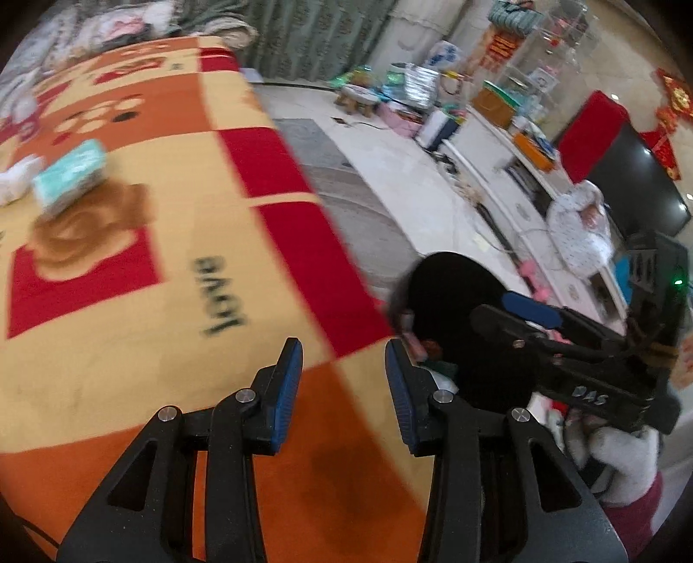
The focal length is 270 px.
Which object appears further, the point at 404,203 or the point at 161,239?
the point at 404,203

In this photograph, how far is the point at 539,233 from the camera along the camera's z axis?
116.5 cm

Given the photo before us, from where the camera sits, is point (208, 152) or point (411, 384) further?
point (208, 152)

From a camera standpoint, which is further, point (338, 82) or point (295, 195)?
point (338, 82)

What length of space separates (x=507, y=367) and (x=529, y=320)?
0.369 ft

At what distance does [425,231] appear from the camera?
1119mm

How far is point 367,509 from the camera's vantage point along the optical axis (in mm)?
119

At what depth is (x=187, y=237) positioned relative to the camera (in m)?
0.17

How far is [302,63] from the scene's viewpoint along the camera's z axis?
5.106ft

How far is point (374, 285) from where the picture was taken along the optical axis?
0.85m

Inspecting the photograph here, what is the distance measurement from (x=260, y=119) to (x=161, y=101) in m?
0.16

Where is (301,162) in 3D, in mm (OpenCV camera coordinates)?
(-180, -519, 1055)

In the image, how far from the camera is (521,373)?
0.25 meters

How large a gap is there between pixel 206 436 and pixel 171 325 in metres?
0.10

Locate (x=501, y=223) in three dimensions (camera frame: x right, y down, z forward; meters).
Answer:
(0.937, -0.352, 1.353)

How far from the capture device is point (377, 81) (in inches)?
65.41

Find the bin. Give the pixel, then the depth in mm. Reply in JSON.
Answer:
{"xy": [450, 295], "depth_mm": 329}

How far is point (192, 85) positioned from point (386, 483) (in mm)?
542
